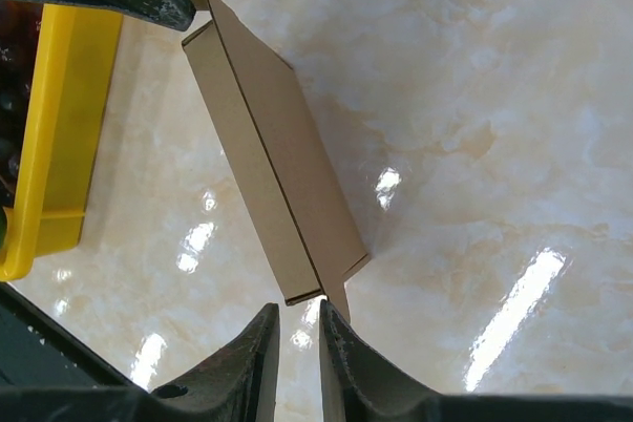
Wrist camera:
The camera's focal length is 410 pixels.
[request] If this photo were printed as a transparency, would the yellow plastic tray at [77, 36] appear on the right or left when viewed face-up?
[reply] left
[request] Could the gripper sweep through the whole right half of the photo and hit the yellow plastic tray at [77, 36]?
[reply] no
